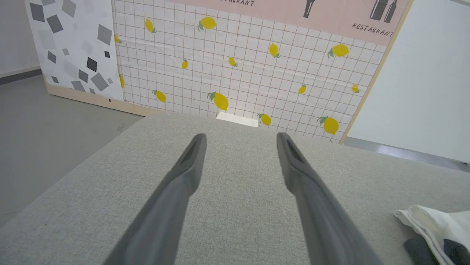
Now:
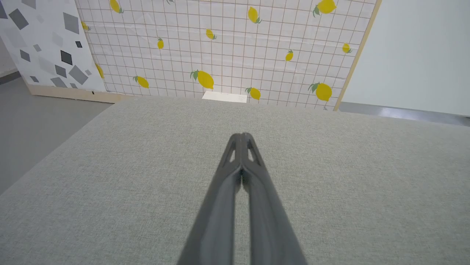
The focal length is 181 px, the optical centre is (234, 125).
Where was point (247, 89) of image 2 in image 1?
[259, 115]
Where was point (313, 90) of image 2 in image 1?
[321, 123]
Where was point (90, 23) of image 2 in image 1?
[122, 37]
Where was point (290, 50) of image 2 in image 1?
[303, 84]
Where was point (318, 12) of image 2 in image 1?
[332, 54]
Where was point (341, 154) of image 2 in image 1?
[360, 187]
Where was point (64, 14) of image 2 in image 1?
[100, 25]
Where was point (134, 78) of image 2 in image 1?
[153, 91]
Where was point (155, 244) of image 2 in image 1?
[208, 252]
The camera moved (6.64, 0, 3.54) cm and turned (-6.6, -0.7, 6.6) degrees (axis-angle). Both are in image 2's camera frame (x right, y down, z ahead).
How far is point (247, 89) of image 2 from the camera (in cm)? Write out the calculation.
Match in image 1: (259, 115)
Lens distortion: small
Without the rotation = (259, 115) rotated by (6.6, 0.7, -6.6) degrees = (259, 91)
Shift in x = 259 − 247 = 12 px
Pixels from centre = 259 − 234 = 25 px
Depth = (focal length × move right − pixels from centre × move ahead) / shift = (181 × 6.64 − 25 × 3.54) / 12 = (1201.84 − 88.5) / 12 = 1113.34 / 12 = 92.8 cm
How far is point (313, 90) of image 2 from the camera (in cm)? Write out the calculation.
Match in image 1: (321, 123)
Lens distortion: small
Without the rotation = (321, 123) rotated by (6.6, 0.7, -6.6) degrees = (323, 92)
Shift in x = 323 − 313 = 10 px
Pixels from centre = 323 − 234 = 89 px
Depth = (focal length × move right − pixels from centre × move ahead) / shift = (181 × 6.64 − 89 × 3.54) / 10 = (1201.84 − 315.06) / 10 = 886.78 / 10 = 88.7 cm
